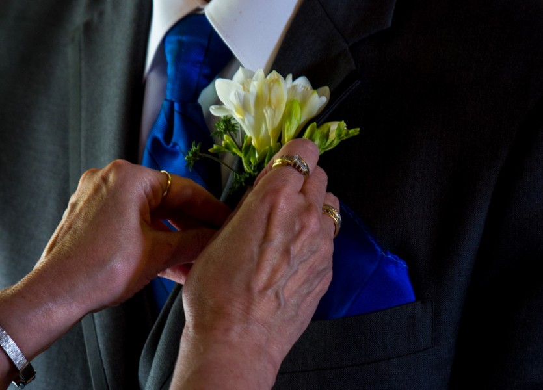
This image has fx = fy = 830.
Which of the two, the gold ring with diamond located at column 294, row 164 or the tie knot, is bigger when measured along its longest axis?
Probably the tie knot.

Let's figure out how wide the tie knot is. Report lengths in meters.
Around 0.045 m across.

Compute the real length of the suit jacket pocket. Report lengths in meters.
Somewhere around 0.101 m.

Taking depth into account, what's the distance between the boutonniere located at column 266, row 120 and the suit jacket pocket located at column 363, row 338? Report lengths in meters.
Looks like 0.161 m.

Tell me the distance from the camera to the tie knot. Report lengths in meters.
The tie knot sits about 0.600 m away.

